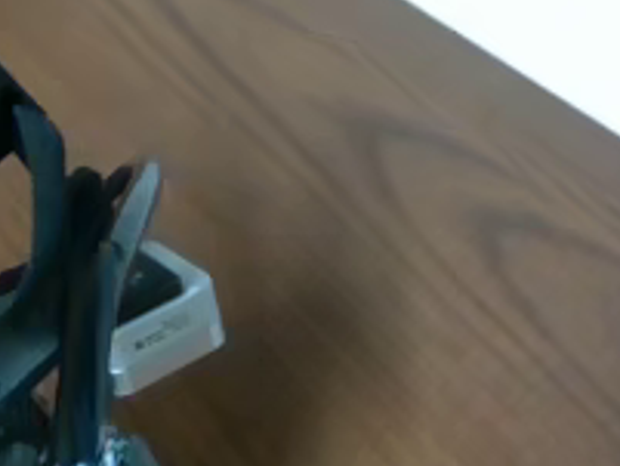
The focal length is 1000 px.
(1) I want to know how far the point at (541, 368) is from the camera.
Solution: 20.0 inches
(2) How far does the camera sit from the point at (180, 66)?
Solution: 24.0 inches
(3) Could you estimate how far the point at (387, 242) is from the camera?
Solution: 21.4 inches
